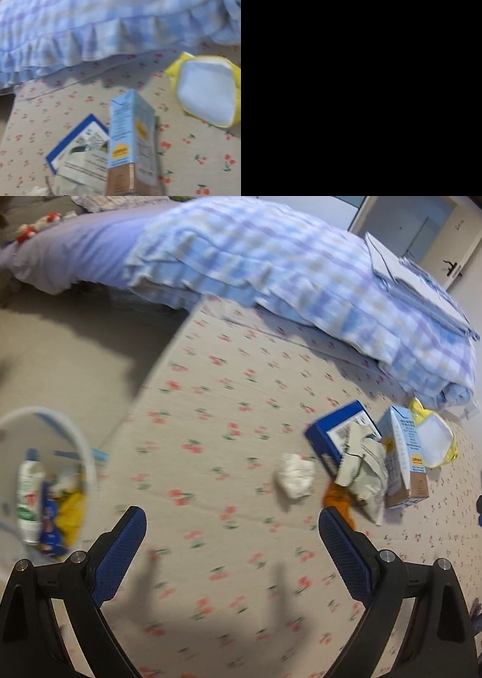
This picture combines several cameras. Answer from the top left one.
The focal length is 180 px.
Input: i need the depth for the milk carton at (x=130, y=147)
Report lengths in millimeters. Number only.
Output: 192
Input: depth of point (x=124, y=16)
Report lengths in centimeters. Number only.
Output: 27.1
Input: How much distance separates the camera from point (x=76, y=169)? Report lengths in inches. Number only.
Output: 8.8
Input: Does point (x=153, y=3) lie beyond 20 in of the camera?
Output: nope
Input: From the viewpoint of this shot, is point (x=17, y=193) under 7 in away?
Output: nope
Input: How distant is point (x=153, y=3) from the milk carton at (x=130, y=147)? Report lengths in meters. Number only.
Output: 0.180
